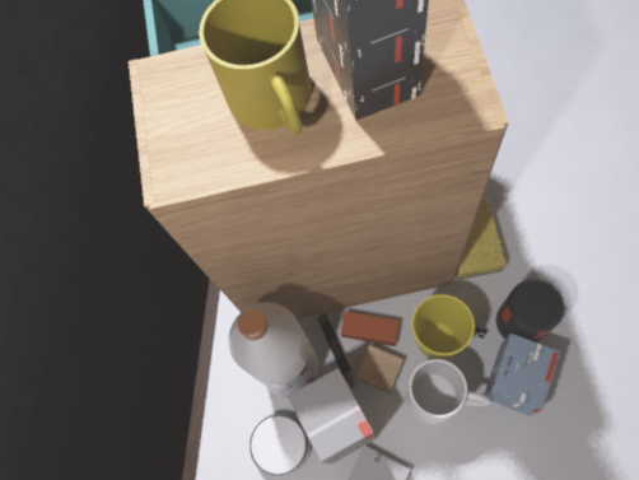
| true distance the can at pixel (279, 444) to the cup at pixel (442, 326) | 29.8 centimetres |
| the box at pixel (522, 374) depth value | 84.2 centimetres |
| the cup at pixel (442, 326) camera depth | 95.3 centimetres |
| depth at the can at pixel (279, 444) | 88.6 centimetres |
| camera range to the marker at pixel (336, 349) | 94.4 centimetres |
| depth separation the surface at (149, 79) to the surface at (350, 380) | 34.2 centimetres |
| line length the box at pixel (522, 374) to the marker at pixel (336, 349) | 26.7 centimetres |
